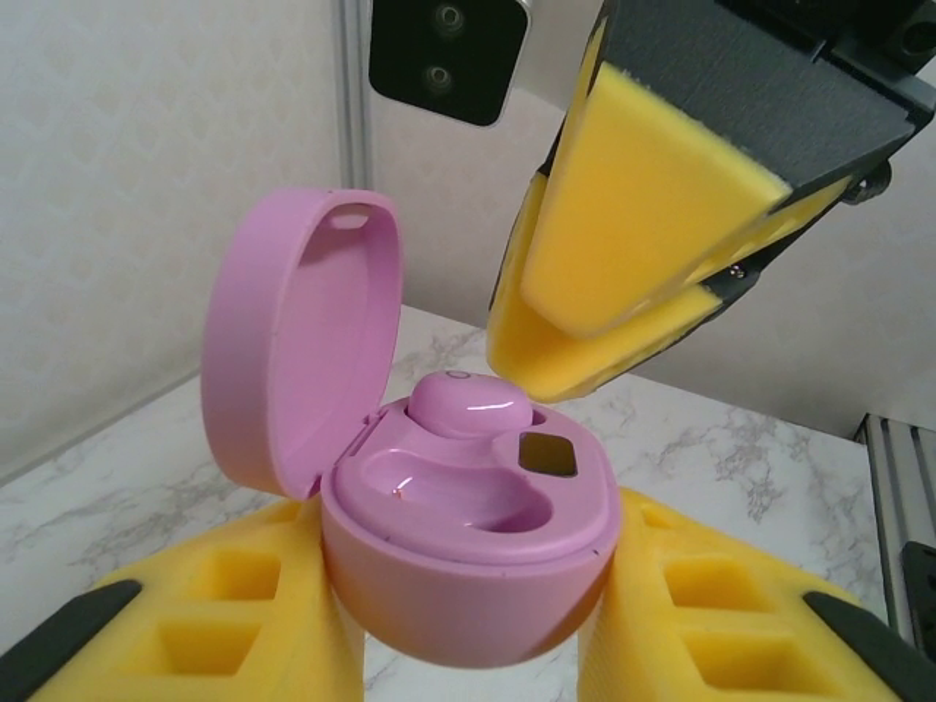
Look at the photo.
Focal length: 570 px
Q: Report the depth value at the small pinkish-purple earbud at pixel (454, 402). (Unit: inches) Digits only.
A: 3.5
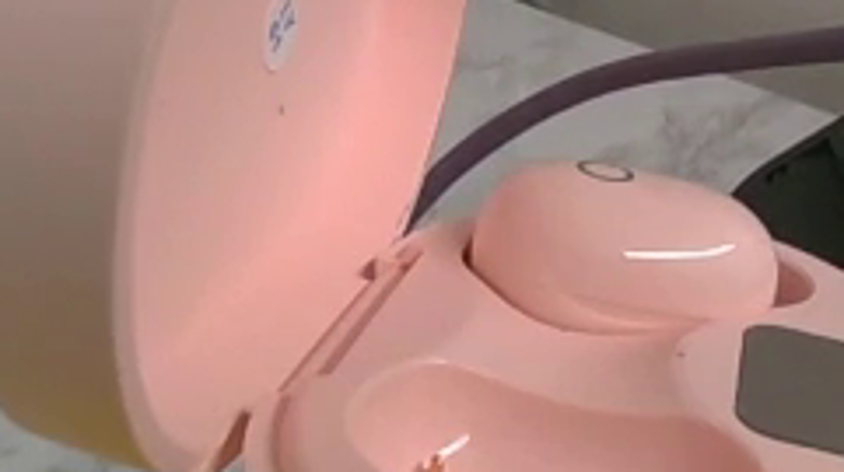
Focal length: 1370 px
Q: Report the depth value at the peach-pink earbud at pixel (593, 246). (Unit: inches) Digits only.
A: 3.4
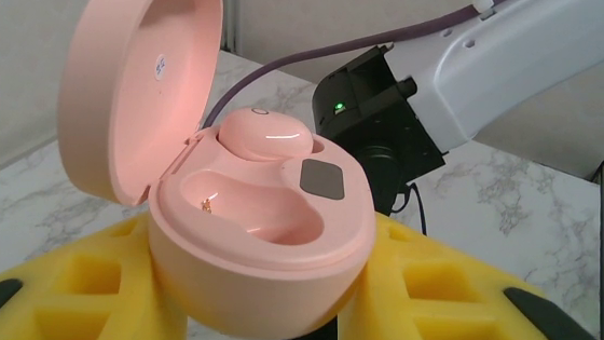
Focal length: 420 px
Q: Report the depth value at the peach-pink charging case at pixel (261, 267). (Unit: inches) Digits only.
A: 2.4
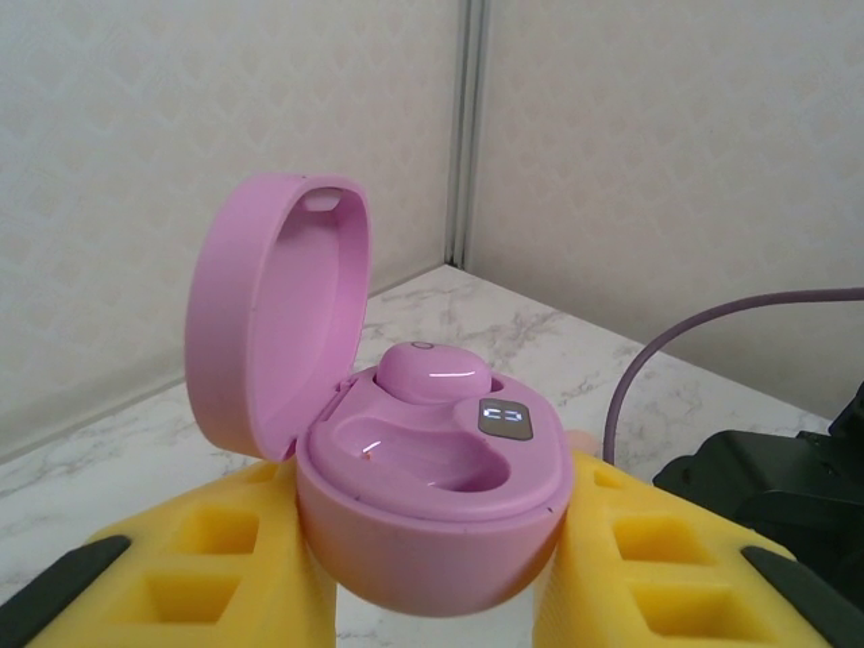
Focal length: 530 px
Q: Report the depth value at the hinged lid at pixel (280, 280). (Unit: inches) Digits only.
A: 3.4
